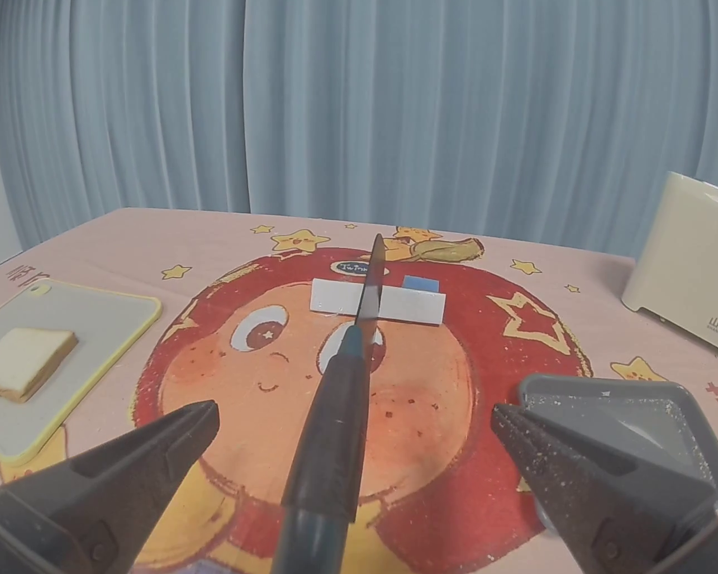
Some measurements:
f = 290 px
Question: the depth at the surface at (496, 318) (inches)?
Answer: 10.0 in.

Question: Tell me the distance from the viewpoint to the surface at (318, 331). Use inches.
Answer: 9.3 in.

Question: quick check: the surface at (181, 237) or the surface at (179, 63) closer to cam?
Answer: The surface at (181, 237).

